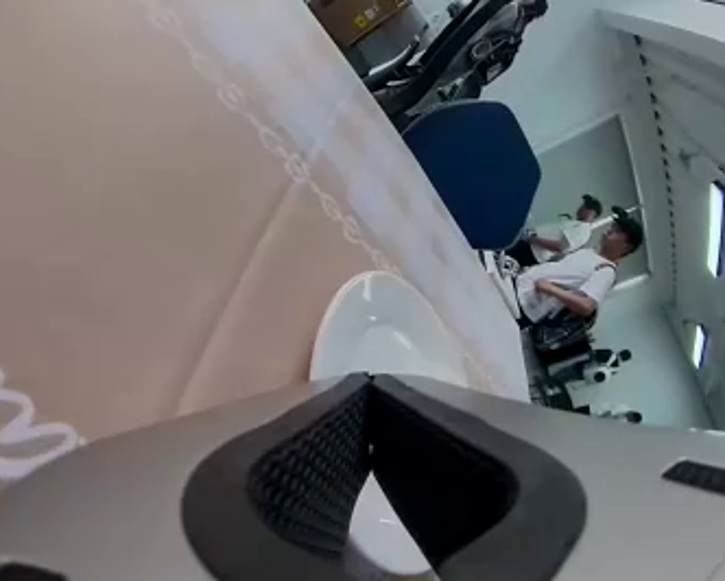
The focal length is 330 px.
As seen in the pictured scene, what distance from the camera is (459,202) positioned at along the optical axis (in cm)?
87.4

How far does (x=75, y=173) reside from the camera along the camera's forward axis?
0.080 meters

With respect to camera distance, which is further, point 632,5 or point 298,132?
point 632,5

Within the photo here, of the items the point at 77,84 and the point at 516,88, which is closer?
the point at 77,84

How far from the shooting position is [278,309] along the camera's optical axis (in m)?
0.138

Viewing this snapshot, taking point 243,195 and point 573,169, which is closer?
point 243,195

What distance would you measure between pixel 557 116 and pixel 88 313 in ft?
13.419

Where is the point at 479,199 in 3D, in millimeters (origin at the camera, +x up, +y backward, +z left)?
(245, -862, -328)

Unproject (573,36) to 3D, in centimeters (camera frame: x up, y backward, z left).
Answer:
(241.0, -229.0, -213.5)

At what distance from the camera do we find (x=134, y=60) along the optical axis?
3.77 inches

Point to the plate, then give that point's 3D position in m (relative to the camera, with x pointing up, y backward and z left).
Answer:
[396, 313], at (-0.014, -0.204, -0.021)

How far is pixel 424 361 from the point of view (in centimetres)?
22.1

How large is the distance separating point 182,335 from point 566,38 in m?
3.913

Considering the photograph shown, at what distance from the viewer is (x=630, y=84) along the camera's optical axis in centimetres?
249.2

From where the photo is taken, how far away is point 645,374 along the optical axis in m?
4.148

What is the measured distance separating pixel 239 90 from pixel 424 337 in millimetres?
188

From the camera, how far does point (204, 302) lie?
0.371 feet

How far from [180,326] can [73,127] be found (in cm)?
7.6
